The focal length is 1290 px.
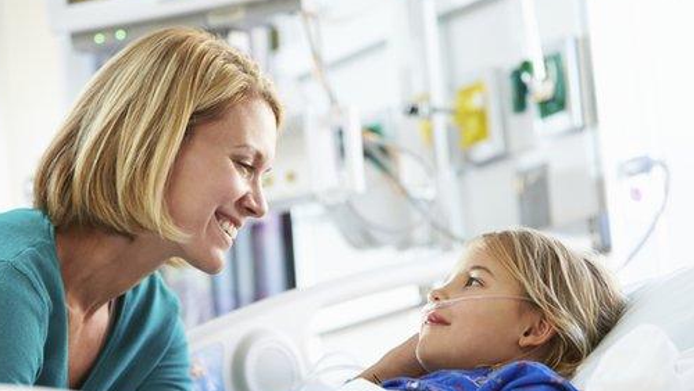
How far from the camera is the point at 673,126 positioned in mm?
2752

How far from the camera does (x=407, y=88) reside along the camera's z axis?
418 centimetres

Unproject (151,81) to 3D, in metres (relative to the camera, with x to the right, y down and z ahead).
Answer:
(-0.33, -0.20, 2.20)

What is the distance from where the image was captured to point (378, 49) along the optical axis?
181 inches

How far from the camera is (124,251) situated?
2.25m

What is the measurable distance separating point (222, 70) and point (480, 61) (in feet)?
6.61

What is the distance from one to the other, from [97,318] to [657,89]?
50.6 inches

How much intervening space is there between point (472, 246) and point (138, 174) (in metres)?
0.58

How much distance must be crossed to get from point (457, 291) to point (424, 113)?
194 cm

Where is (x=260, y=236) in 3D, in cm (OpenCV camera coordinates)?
(-33, 15, 486)

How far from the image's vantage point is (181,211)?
2206 millimetres

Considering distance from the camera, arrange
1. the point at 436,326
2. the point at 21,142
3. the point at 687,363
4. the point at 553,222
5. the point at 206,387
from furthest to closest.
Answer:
the point at 21,142
the point at 553,222
the point at 206,387
the point at 436,326
the point at 687,363

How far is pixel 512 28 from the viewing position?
13.1 ft

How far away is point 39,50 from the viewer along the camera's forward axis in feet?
16.7

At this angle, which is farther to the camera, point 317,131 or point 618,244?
point 317,131

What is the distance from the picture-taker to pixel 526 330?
2098 mm

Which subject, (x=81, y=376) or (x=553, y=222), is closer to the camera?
(x=81, y=376)

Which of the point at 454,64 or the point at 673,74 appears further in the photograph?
the point at 454,64

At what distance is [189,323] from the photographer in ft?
15.7

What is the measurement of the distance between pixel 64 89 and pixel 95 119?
2.88 metres

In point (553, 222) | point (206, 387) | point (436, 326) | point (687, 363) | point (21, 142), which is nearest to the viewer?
point (687, 363)

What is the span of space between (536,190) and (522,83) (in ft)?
1.08

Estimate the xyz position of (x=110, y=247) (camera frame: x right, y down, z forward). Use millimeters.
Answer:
(-411, 91, 2237)
